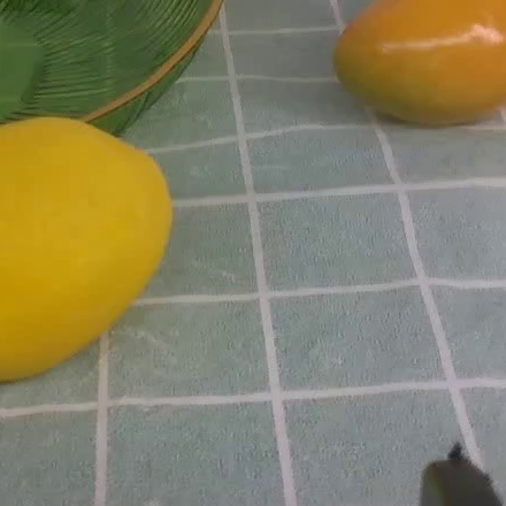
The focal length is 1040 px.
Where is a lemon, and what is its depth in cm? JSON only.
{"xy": [16, 250], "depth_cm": 25.3}
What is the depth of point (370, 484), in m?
0.261
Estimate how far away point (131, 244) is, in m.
0.271
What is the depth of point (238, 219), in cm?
33.8
